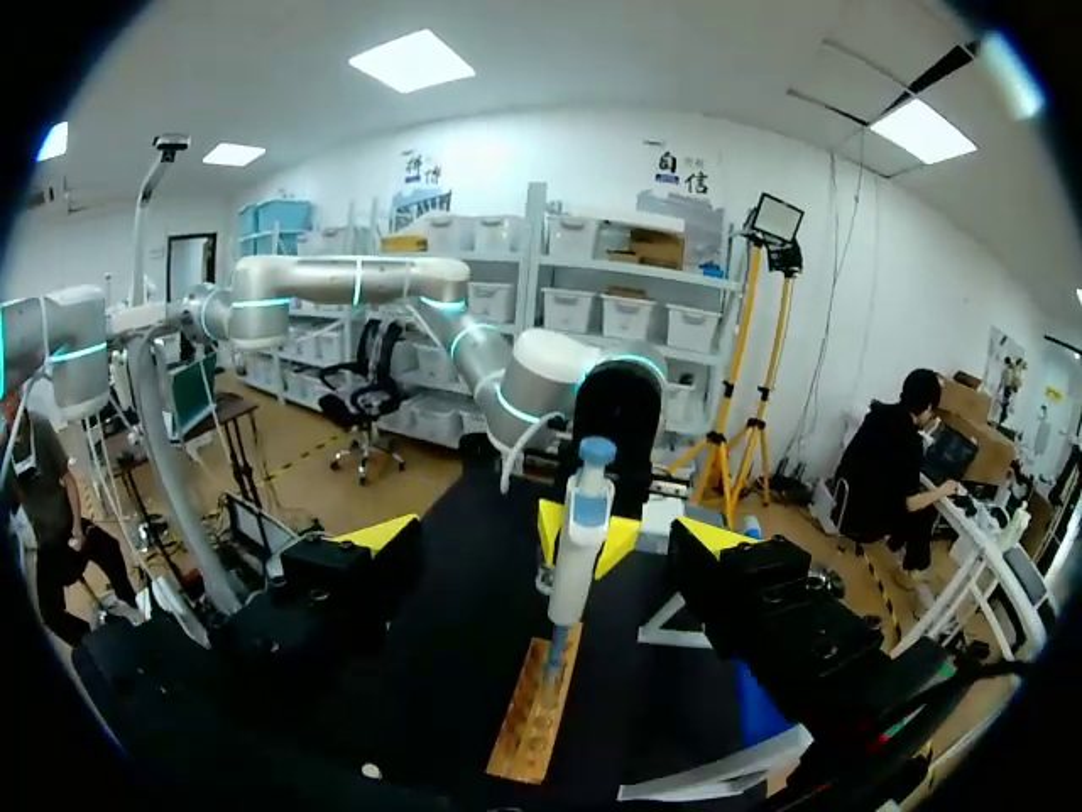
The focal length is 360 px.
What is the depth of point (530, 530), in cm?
72.1
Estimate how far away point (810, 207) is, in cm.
172.8
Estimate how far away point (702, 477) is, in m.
1.917
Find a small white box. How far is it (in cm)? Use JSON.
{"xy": [565, 305], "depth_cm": 189.0}
